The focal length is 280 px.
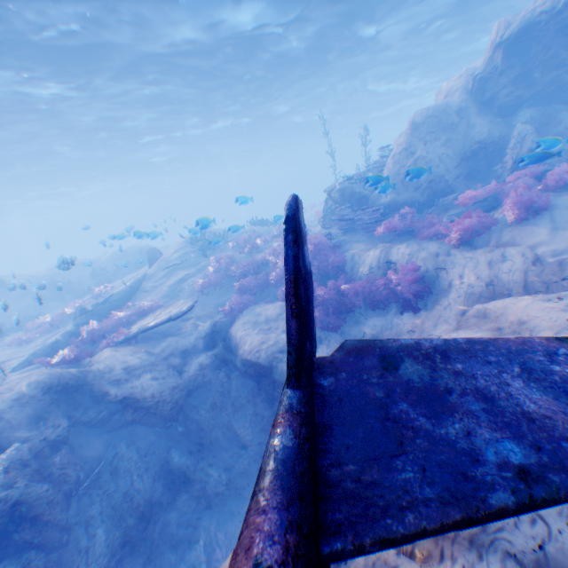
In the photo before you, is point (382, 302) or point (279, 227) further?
point (279, 227)

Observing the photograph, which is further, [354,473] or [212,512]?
[212,512]

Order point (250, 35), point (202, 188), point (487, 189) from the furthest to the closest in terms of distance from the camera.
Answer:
point (202, 188), point (250, 35), point (487, 189)

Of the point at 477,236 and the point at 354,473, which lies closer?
the point at 354,473

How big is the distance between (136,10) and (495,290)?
56.7 feet

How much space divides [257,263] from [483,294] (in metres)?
10.3

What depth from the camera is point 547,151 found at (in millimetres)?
6984

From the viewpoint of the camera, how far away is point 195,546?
869 cm

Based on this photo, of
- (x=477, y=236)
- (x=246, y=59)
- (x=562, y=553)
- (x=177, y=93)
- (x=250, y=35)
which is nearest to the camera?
(x=562, y=553)

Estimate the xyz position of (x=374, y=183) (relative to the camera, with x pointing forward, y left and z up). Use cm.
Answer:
(804, -258, 285)

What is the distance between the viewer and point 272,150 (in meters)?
49.5

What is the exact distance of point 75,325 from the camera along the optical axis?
12.7m

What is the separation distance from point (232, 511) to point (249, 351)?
616 centimetres

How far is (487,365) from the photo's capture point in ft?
7.12

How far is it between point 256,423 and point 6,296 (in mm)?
21789

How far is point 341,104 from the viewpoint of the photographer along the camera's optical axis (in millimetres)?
32438

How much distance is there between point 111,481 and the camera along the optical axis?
26.5 feet

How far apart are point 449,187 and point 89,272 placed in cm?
2645

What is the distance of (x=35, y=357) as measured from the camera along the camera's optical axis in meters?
11.0

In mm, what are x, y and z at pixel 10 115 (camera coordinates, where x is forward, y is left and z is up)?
(17906, 17263, 10604)

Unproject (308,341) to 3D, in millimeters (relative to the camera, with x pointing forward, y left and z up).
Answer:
(2660, -229, -536)

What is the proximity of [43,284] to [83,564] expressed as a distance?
1135 centimetres

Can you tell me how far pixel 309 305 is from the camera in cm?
306
